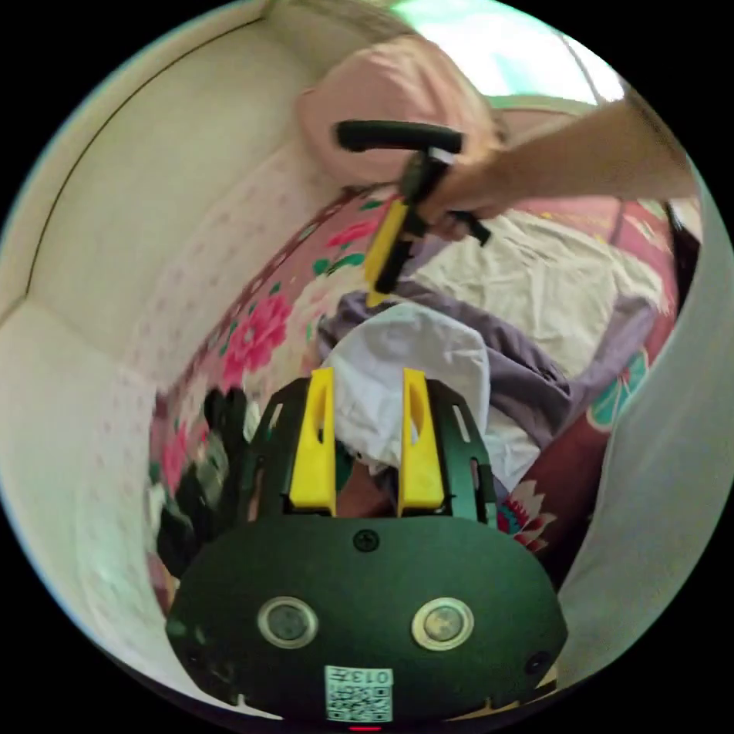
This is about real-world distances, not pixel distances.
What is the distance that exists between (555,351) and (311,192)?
1798mm

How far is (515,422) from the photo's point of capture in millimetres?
279

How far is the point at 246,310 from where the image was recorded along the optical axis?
120.2cm

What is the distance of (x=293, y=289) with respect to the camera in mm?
955

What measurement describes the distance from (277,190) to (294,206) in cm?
17.8

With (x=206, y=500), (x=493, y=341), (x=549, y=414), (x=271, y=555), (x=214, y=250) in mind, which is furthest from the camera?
(x=214, y=250)

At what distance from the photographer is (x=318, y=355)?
24.58 inches

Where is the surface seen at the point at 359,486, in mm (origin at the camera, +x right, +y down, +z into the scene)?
(-14, 222, 370)

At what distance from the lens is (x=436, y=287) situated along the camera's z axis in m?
0.48

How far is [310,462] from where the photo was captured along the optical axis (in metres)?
0.07

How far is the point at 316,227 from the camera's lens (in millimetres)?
1250

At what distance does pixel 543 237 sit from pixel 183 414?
1943 millimetres

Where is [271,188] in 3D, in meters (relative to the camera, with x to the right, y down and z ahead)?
(-0.679, -1.269, 1.148)

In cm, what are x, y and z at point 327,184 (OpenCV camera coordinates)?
(-30.5, -140.1, 131.5)

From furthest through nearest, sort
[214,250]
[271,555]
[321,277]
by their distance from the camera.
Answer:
[214,250], [321,277], [271,555]

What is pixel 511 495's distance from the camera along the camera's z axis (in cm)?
24.9

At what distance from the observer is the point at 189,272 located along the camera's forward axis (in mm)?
1163

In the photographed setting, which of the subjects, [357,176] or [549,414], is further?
[357,176]

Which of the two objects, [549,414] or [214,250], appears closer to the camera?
[549,414]

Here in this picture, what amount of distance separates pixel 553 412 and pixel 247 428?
71.7cm

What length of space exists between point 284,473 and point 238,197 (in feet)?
5.86

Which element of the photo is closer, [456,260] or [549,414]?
[549,414]

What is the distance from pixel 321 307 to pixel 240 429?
0.48m
